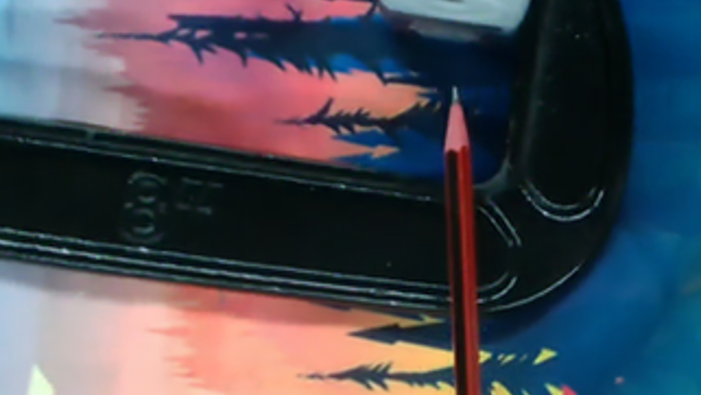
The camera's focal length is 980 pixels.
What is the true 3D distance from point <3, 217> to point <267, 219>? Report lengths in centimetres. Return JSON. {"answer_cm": 8.3}
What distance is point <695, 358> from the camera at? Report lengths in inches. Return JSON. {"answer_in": 12.6}
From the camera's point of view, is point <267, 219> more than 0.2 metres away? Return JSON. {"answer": true}
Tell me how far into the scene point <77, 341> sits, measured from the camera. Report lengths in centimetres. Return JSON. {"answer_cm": 33.8}
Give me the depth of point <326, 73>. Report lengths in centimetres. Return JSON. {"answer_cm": 33.6}
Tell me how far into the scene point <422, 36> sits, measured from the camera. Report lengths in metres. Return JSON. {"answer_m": 0.332}
